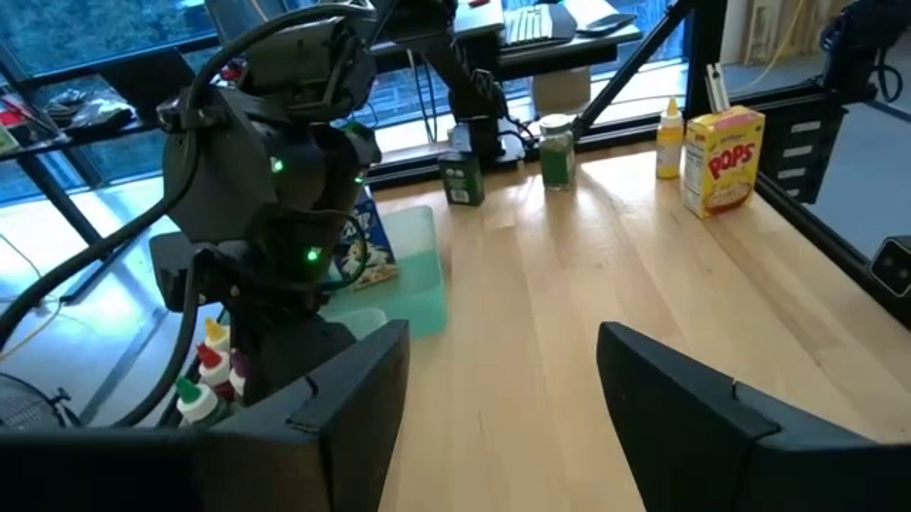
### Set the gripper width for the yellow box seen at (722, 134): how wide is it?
Approximately 8.2 centimetres

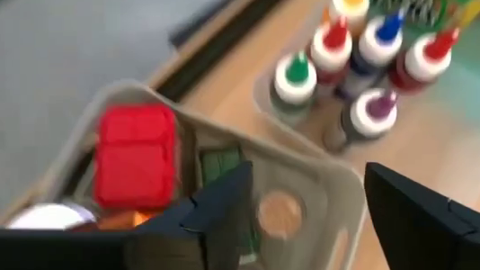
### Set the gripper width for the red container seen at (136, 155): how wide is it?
Approximately 5.0 centimetres

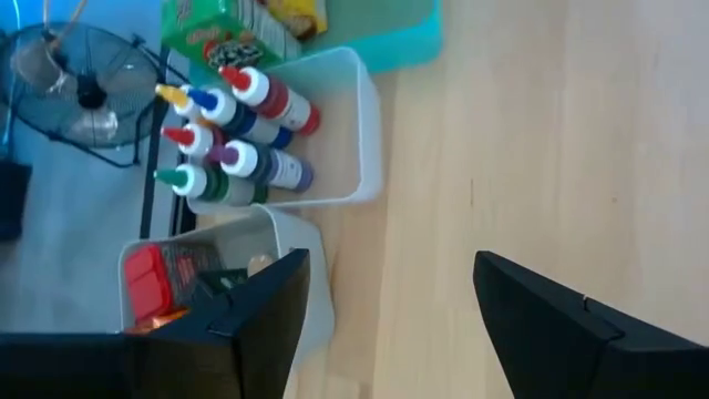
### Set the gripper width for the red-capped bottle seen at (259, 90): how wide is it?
Approximately 3.1 centimetres

